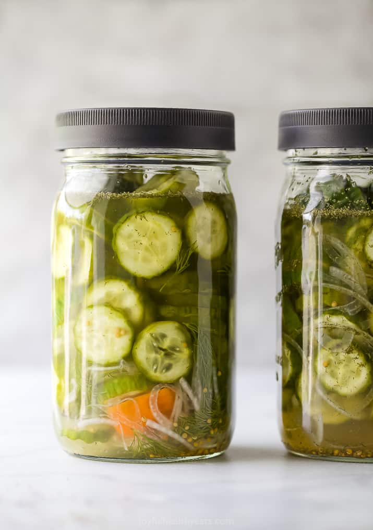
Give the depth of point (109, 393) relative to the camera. 25.5 inches
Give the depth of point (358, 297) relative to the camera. 25.6 inches
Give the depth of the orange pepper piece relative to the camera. 25.4 inches
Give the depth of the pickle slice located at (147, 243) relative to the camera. 25.1 inches
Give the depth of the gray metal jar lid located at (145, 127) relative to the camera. 25.0 inches
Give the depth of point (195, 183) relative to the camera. 25.7 inches
